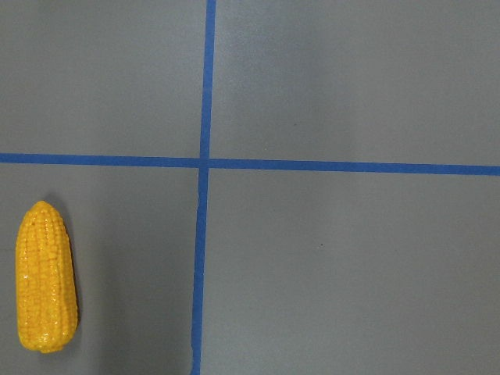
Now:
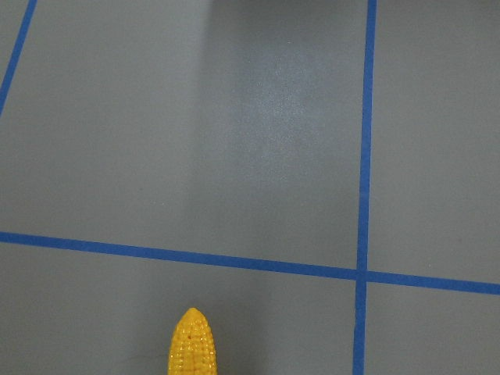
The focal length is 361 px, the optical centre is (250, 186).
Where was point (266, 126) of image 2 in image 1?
[111, 29]
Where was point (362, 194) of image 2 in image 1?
[204, 89]
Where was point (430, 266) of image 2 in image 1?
[267, 149]
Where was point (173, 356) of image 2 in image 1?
[19, 241]
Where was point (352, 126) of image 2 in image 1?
[195, 23]
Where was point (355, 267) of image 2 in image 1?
[198, 156]
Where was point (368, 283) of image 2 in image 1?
[210, 169]
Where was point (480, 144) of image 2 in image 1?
[316, 34]
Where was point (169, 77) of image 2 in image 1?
out of view
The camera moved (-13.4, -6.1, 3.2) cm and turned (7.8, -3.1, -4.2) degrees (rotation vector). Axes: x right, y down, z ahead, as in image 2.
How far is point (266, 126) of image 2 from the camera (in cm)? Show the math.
In image 1: (111, 29)
Lens distortion: small
Without the rotation = (111, 29) rotated by (-7.8, 3.1, 4.2) degrees = (148, 78)
Disparity in x = 148 - 266 = -118 px
Pixels from centre = 148 - 250 = -102 px
Depth = (focal length * move right - pixels from centre * move ahead) / disparity = (361 * (-13.4) - (-102) * 3.2) / (-118) = (-4837.4 - (-326.4)) / (-118) = -4511 / (-118) = 38.2 cm
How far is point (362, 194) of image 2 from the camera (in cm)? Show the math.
In image 1: (204, 89)
Lens distortion: small
Without the rotation = (204, 89) rotated by (-7.8, 3.1, 4.2) degrees = (230, 138)
Disparity in x = 230 - 362 = -132 px
Pixels from centre = 230 - 250 = -20 px
Depth = (focal length * move right - pixels from centre * move ahead) / disparity = (361 * (-13.4) - (-20) * 3.2) / (-132) = (-4837.4 - (-64)) / (-132) = -4773.4 / (-132) = 36.2 cm
